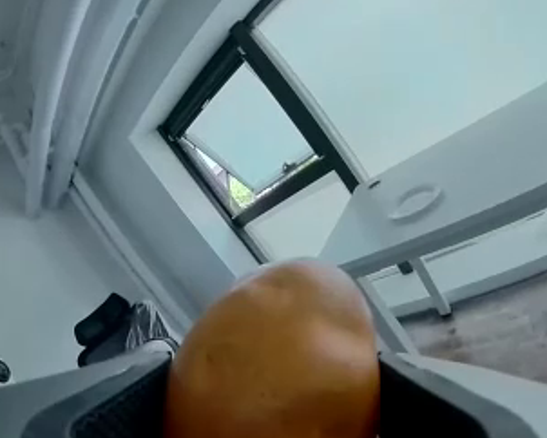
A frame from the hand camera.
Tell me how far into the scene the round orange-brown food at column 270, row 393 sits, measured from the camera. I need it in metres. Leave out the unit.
0.07
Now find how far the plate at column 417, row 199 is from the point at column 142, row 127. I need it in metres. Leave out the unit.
1.68
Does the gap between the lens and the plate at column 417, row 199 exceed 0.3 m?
Yes
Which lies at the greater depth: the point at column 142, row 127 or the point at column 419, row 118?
point at column 142, row 127
